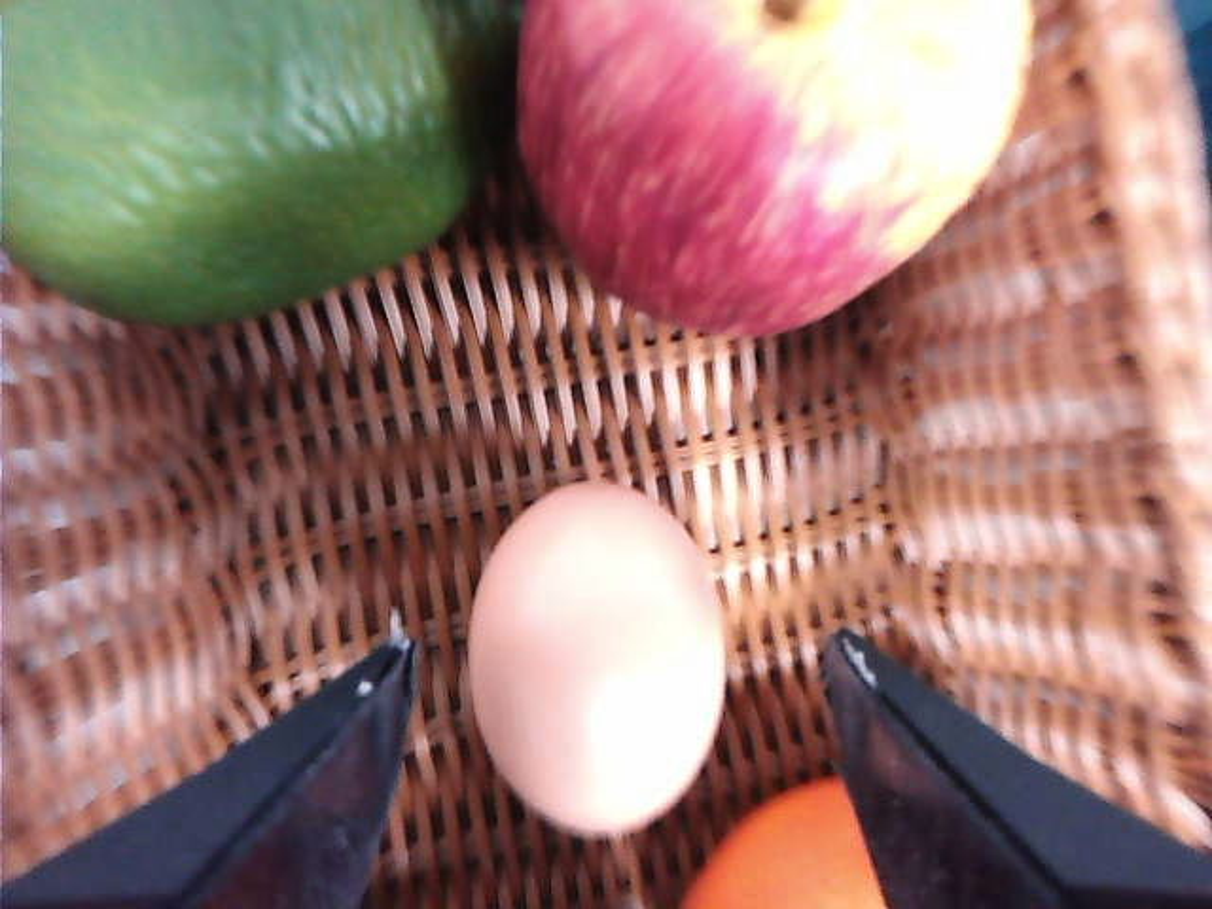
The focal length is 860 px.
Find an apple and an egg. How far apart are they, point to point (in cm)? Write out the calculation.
Apple: at (739, 160), depth: about 10.4 cm
Egg: at (595, 635), depth: about 13.4 cm
Offset in the image plane: about 6.7 cm
Depth offset = 13.4 - 10.4 = 3.0 cm
Distance = sqrt(offset in the image plane^2 + depth offset^2) = sqrt(6.7^2 + 3.0^2) = 7.3 cm
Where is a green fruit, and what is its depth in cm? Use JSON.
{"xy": [216, 160], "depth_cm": 11.4}
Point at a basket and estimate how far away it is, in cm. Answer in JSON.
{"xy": [957, 468], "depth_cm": 16.3}
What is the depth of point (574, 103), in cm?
10.9
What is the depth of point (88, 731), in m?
0.133
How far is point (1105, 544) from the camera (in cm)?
14.2
